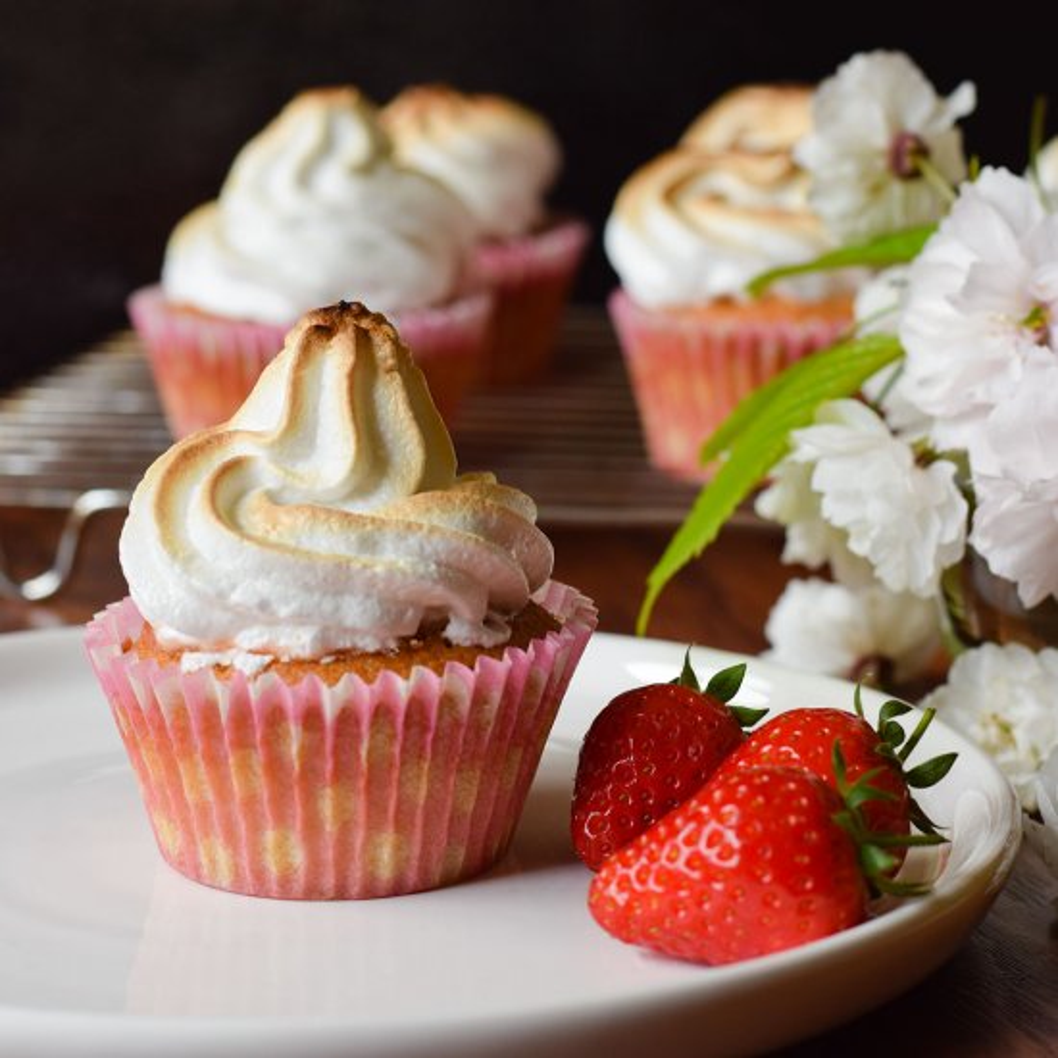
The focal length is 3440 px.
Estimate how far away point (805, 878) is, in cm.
43.2
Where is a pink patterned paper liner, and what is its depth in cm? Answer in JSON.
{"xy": [335, 764], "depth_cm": 48.3}
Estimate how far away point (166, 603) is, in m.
0.479
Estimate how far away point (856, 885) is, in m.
0.435
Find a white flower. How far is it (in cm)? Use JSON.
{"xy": [880, 497], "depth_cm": 52.9}
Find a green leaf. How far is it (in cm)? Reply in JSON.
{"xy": [764, 443], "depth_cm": 55.6}
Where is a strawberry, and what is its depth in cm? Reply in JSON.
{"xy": [735, 870], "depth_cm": 43.3}
